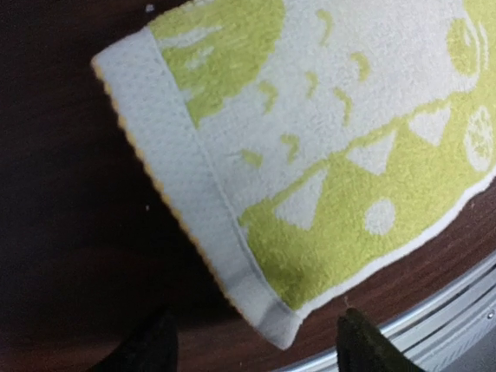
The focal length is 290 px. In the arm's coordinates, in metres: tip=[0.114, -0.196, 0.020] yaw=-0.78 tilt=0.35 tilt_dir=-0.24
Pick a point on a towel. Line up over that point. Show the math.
Towel: at (317, 111)
Spot straight below the gripper: (250, 307)
Gap right in the image ≈ 0.022 m
Gap up in the image ≈ 0.071 m
Image right, in the arm's axes = (cos(yaw), sin(yaw)) = (cos(-0.78), sin(-0.78)) = (0.711, -0.703)
Image up, in the arm's axes = (-sin(yaw), cos(yaw)) = (0.703, 0.711)
Move = gap right × image right + gap up × image up = 0.022 × (0.711, -0.703) + 0.071 × (0.703, 0.711) = (0.066, 0.035) m
Target = tip + move = (0.114, -0.196) + (0.066, 0.035) = (0.180, -0.161) m
Length of the move = √(0.066² + 0.035²) = 0.075 m
Already lined up (within 0.02 m)? 0.075 ≥ 0.02, so no
